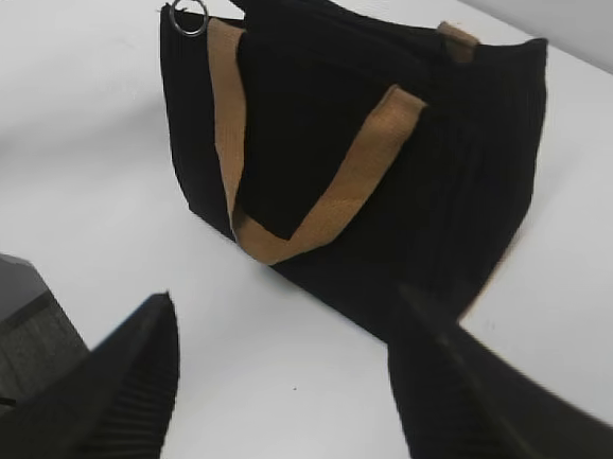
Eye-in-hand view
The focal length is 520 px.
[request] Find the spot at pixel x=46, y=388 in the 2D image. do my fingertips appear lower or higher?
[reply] higher
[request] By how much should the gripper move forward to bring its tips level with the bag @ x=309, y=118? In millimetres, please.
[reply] ~227mm
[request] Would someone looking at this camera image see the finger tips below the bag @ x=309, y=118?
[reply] yes
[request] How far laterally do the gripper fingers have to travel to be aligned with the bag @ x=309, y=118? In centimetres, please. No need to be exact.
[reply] 2cm to the right
